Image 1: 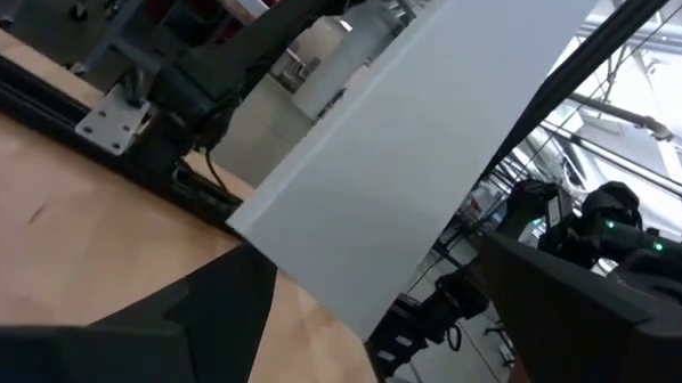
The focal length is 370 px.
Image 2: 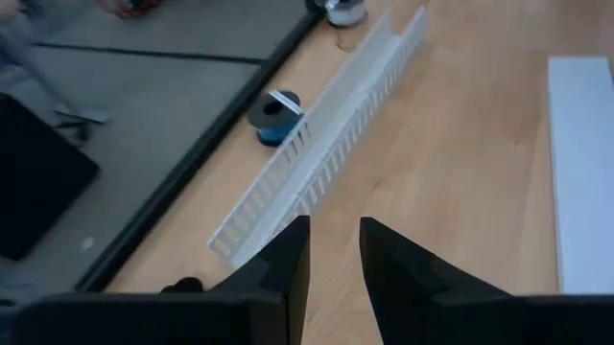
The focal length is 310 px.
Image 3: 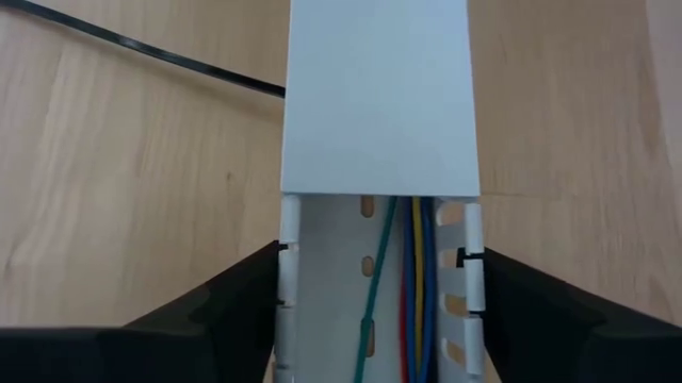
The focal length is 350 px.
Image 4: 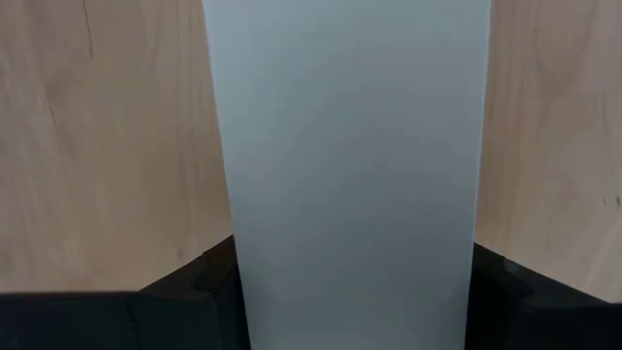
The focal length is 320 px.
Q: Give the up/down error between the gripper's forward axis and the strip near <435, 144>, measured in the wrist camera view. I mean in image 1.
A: up by 28 millimetres
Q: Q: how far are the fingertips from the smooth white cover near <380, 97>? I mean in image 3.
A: 49 millimetres
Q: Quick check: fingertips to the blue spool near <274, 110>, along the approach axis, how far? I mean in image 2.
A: 297 millimetres
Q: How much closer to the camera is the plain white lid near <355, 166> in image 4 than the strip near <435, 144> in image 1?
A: 47 millimetres
